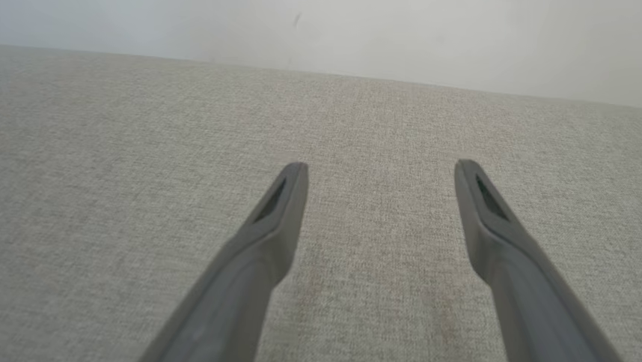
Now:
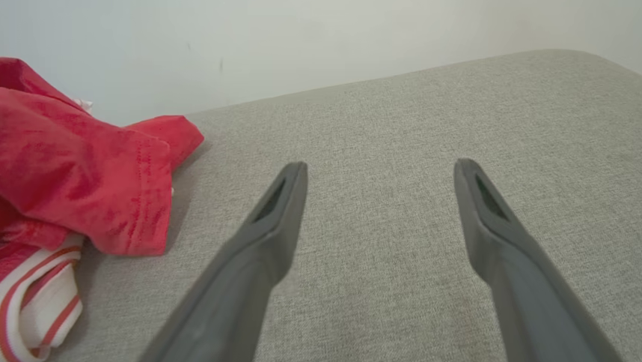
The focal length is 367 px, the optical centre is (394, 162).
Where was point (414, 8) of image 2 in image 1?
[543, 17]
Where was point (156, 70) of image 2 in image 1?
[225, 2]
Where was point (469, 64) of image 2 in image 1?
[607, 110]
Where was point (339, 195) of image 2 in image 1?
[454, 282]
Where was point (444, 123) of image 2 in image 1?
[597, 196]
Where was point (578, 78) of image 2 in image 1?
out of view
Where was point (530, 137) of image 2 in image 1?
out of view
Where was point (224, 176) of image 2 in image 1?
hidden
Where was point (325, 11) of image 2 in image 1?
out of view
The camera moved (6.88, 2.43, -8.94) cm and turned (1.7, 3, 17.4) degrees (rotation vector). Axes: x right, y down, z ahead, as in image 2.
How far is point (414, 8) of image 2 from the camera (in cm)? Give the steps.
Match in image 1: (543, 17)
Lens distortion: small
Corrected for the turn = (543, 17) rotated by (-1.7, -3, -17.4) degrees = (473, -2)
Parallax in x = 473 - 414 = 59 px
Pixels from centre = 473 - 394 = 79 px
Depth = (focal length * move right - pixels from centre * move ahead) / parallax = (367 * 6.88 - 79 * (-8.94)) / 59 = (2524.96 - (-706.26)) / 59 = 3231.22 / 59 = 54.8 cm
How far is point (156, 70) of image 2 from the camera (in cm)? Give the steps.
Match in image 1: (225, 2)
Lens distortion: small
Corrected for the turn = (225, 2) rotated by (-1.7, -3, -17.4) degrees = (164, 72)
Parallax in x = 164 - 156 = 8 px, too small to triangulate
Depth ≈ 53.0 cm
